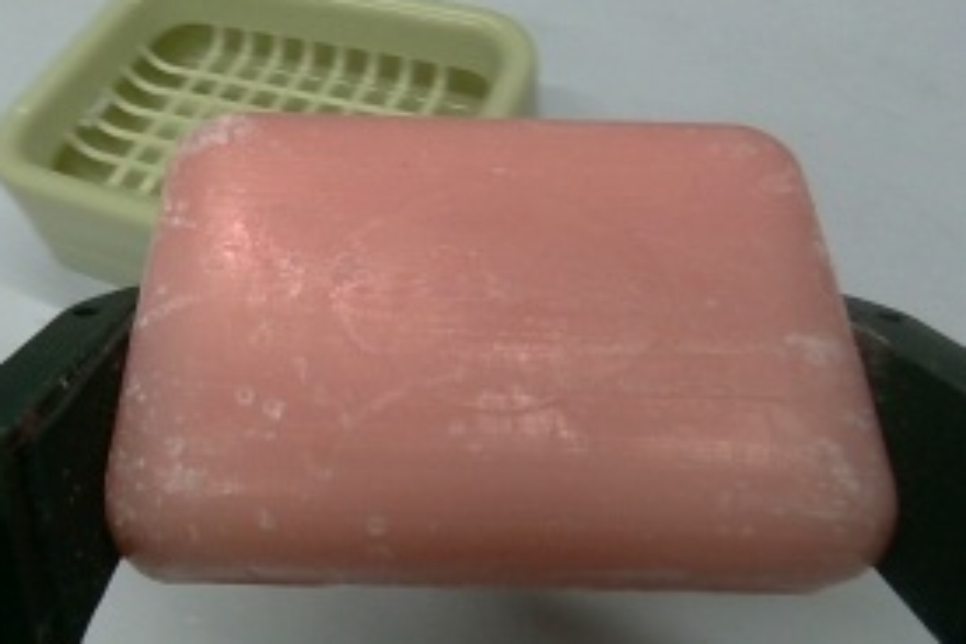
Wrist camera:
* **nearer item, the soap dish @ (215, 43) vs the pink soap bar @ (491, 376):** The pink soap bar.
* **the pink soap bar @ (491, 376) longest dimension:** 7.0 cm.
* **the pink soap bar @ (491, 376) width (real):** 4.9 cm.
